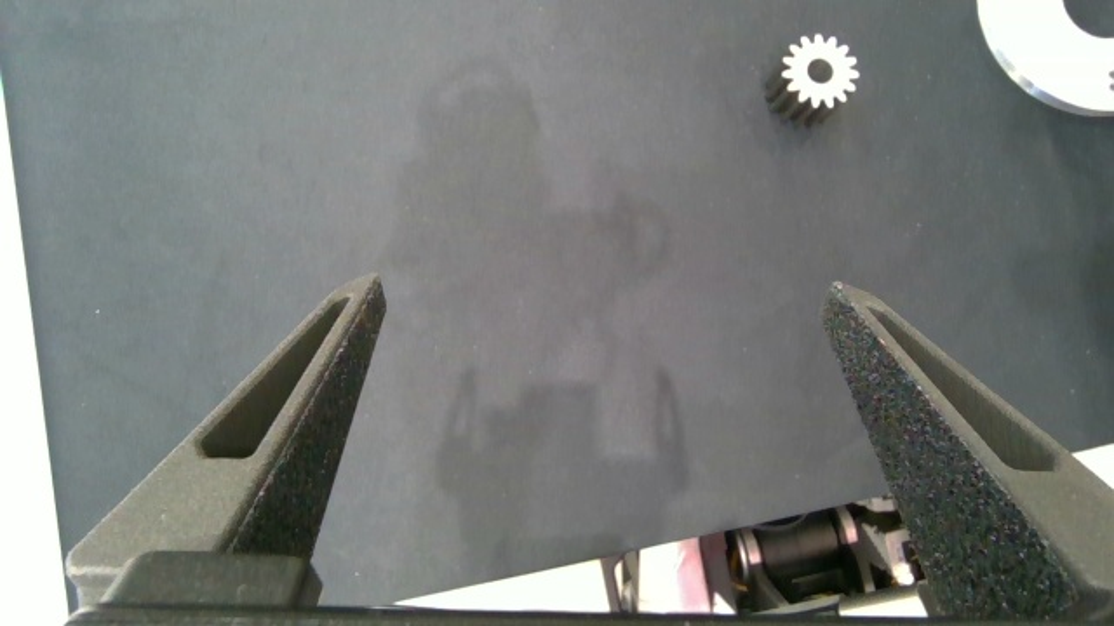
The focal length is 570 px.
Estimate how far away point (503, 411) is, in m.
0.312
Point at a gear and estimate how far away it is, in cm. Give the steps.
Position in the image: (810, 86)
Opposite edges: (781, 60), (846, 100)
Apparent size = √((846 − 781)² + (100 − 60)²) = 76 px
Actual size ≈ 4.2 cm
Depth = focal length × actual size / apparent size = 570 × 4.2 / 76 = 31.5 cm
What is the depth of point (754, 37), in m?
0.336
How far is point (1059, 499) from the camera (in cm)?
7.2
